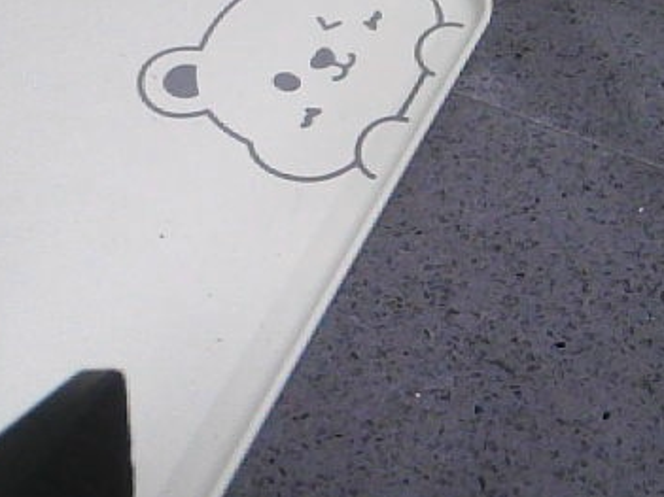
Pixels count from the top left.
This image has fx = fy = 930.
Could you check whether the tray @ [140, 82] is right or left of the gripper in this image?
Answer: left
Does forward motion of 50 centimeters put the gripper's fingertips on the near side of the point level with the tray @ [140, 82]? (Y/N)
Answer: N
